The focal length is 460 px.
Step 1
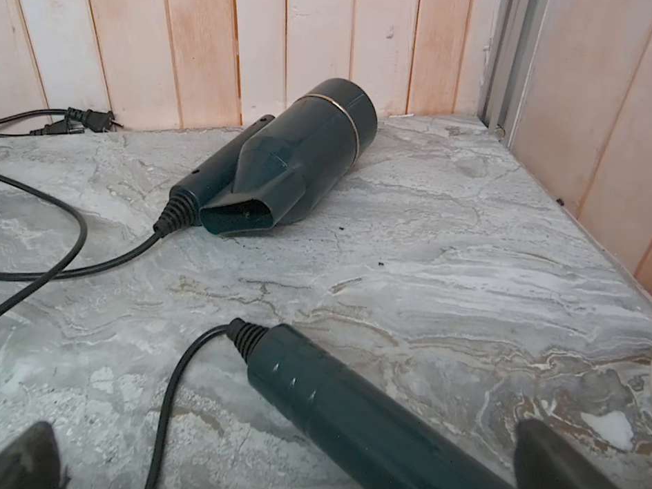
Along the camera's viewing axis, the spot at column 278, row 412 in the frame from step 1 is 9.6 inches out.
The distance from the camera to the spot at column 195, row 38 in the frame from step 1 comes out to 17.4 inches.
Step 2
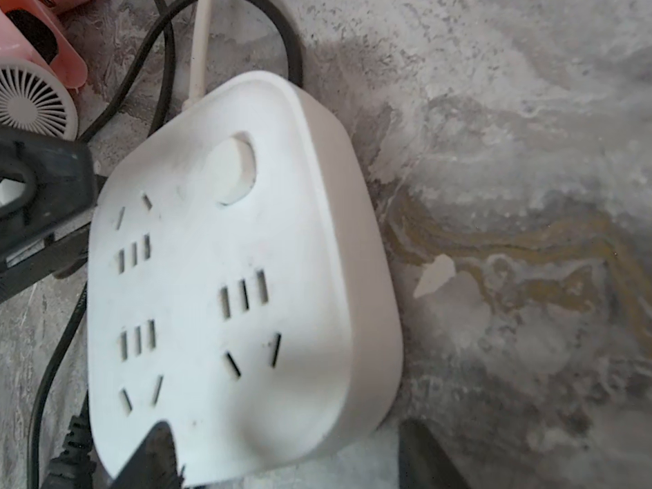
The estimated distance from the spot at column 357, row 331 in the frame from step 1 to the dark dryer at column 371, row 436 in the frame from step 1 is 3.3 inches.
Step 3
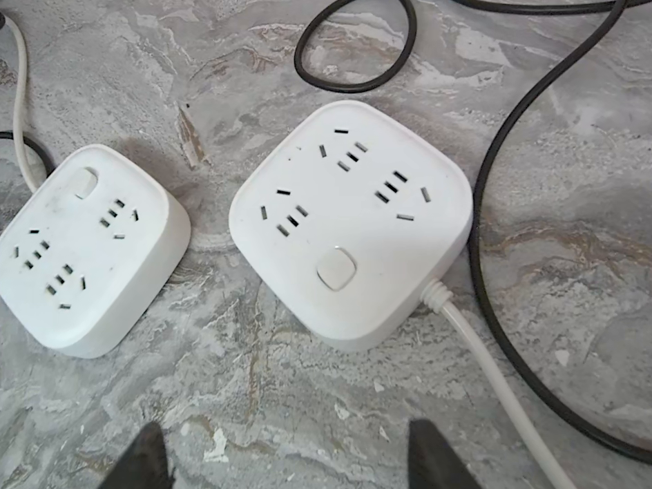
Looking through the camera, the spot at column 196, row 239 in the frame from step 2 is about 4.9 inches away.
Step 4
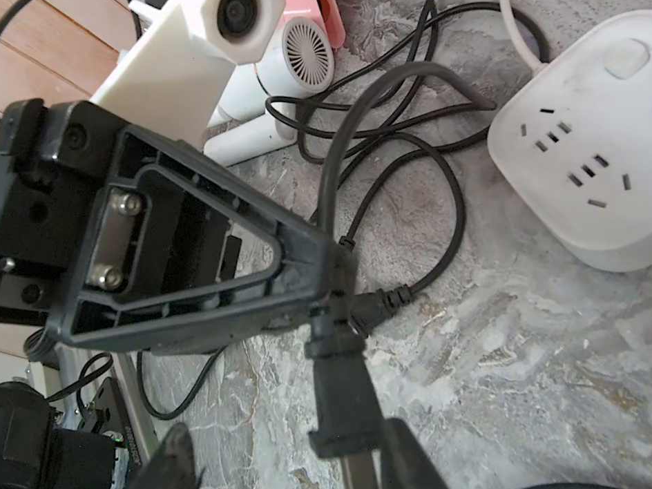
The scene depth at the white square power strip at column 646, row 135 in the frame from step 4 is 8.1 inches.
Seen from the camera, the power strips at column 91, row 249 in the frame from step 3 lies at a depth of 9.7 inches.
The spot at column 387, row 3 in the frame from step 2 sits 5.6 inches from the camera.
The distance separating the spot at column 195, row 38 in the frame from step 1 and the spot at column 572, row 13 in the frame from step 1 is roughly 14.2 inches.
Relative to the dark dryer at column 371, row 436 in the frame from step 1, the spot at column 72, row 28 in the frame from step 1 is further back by 8.4 inches.
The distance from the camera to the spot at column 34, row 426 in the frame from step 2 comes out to 9.1 inches.
